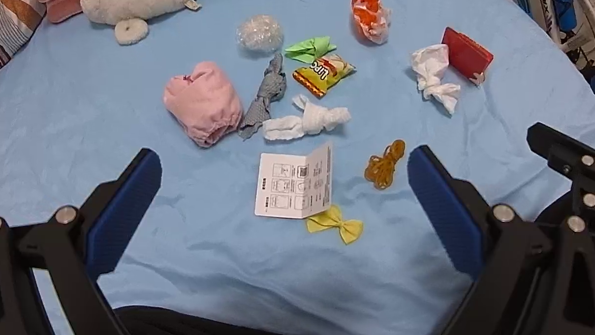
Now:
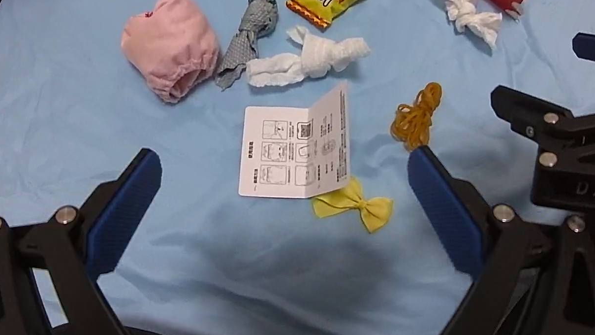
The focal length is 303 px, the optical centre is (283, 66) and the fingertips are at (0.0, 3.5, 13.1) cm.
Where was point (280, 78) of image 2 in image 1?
[287, 134]
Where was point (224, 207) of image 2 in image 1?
[243, 223]
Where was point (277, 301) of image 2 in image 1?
[279, 291]
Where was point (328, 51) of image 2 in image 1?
[322, 117]
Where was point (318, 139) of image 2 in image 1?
[312, 178]
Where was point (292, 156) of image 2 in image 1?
[293, 189]
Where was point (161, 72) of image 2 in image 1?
[201, 126]
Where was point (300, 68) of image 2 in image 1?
[301, 128]
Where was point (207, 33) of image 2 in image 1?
[234, 98]
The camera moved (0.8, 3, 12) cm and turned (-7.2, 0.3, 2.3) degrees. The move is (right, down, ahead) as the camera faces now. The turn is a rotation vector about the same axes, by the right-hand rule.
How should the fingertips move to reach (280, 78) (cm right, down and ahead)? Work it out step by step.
Same point in image 1: (287, 134)
Lens distortion: too large to triangulate
Estimated depth ≈ 30.3 cm
Right of the camera = (x - centre x) * depth / focal length = (280 - 283) * 30.3 / 303 = -0.3 cm
Down from the camera = (y - centre y) * depth / focal length = (78 - 66) * 30.3 / 303 = 1.2 cm
Offset = (right, down, depth) - fingertips = (-0.3, 1.2, 30.3) - (0.0, 3.5, 13.1) = (-0.3, -2.3, 17.2) cm
Between the fingers? no
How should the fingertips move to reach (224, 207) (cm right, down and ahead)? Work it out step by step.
Same point in image 1: (243, 223)
Lens distortion: too large to triangulate
Estimated depth ≈ 25.1 cm
Right of the camera ≈ -5.4 cm
Down from the camera ≈ 12.9 cm
Offset = (right, down, depth) - fingertips = (-5.4, 12.9, 25.1) - (0.0, 3.5, 13.1) = (-5.4, 9.4, 12.0) cm
Between the fingers? no
